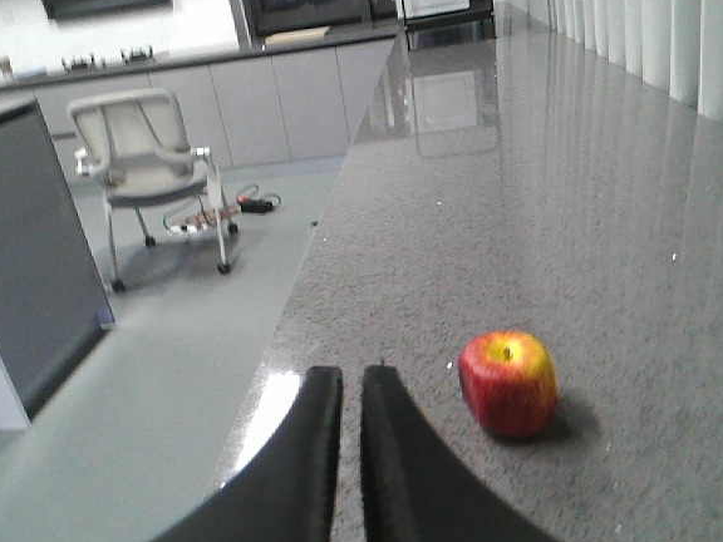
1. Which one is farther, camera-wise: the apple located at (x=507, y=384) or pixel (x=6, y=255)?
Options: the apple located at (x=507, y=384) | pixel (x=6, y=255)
pixel (x=6, y=255)
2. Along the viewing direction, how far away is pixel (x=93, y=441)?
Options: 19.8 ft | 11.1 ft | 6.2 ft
6.2 ft
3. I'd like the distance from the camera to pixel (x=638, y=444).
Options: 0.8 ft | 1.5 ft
1.5 ft
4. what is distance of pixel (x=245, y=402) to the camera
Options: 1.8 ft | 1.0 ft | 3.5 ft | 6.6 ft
1.8 ft
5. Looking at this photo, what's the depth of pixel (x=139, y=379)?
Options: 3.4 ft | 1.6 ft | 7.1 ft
7.1 ft
